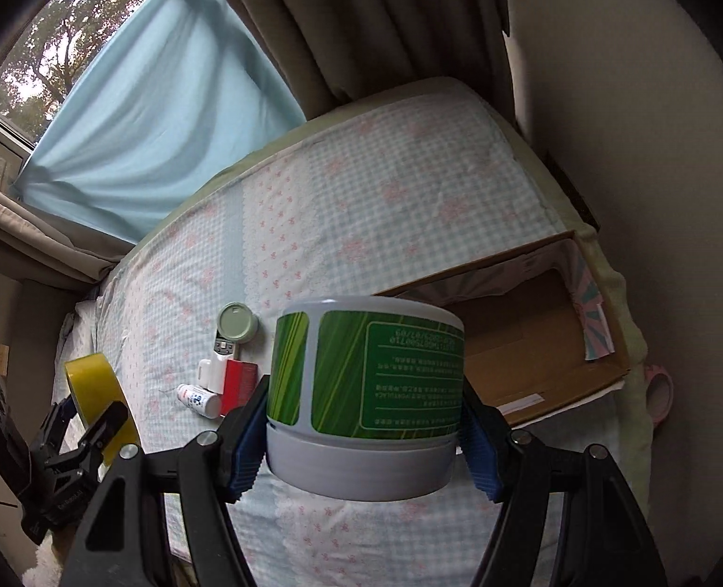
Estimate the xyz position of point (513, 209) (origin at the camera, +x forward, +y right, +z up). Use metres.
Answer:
(0.390, 0.235, 0.132)

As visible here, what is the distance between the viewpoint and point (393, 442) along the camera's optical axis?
0.231ft

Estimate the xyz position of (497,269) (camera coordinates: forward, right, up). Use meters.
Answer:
(0.299, 0.152, 0.028)

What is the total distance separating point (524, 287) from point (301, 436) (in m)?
0.36

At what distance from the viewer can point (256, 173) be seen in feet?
2.06

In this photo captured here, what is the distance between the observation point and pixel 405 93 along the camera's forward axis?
55.6cm

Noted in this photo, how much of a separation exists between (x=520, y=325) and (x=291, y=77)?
0.72 metres

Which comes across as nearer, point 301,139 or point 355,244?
point 355,244

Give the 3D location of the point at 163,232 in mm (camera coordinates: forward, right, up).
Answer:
(717, -601, 192)

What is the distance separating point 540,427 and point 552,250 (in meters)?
0.22

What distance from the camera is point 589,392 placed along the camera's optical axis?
0.20m

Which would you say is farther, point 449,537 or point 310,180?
point 310,180

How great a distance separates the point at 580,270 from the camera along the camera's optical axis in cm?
26.1

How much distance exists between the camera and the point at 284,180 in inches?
23.01

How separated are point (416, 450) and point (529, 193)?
449 mm

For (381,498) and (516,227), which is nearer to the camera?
(381,498)

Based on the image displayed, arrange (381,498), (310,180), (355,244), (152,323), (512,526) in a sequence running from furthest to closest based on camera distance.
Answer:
(152,323), (310,180), (355,244), (381,498), (512,526)

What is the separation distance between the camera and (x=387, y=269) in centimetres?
43.5

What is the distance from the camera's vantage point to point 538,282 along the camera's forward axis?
336 millimetres

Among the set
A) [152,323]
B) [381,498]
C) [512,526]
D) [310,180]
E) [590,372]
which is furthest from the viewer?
[152,323]

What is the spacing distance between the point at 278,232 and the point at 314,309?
19.65 inches

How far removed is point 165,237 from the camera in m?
0.71

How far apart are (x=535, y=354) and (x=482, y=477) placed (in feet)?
1.01
